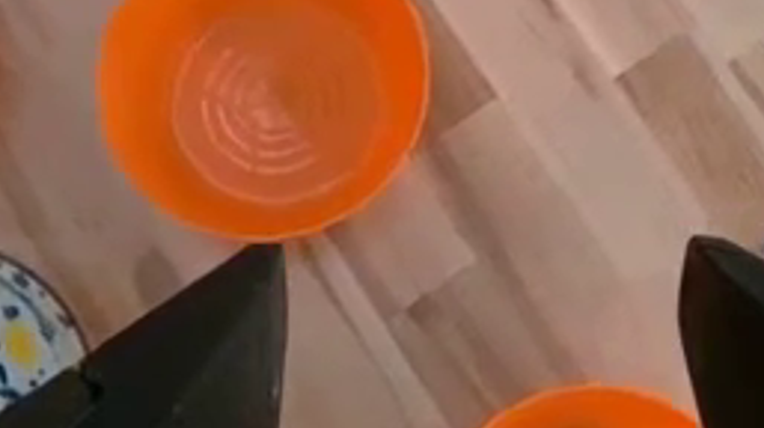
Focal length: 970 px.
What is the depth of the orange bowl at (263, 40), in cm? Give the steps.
True size ≈ 12.1 cm
Opposite edges: (99, 80), (426, 80)
Size in the image = 426 - 99 = 327 px
Depth = focal length * true size / size in the image = 970 * 12.1 / 327 = 35.9 cm
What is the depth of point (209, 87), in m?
0.391
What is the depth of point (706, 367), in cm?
9.8
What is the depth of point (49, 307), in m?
0.327
